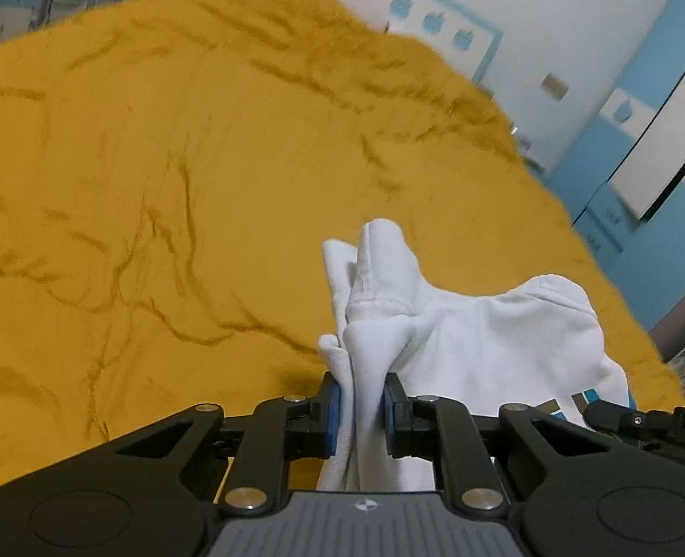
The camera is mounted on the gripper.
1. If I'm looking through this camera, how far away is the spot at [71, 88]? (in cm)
43.8 cm
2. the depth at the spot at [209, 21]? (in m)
0.861 m
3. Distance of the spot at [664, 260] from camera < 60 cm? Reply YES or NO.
NO
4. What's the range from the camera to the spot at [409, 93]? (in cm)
115.1 cm
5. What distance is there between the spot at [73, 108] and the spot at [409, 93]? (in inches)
39.3 in
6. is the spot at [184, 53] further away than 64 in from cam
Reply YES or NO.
NO
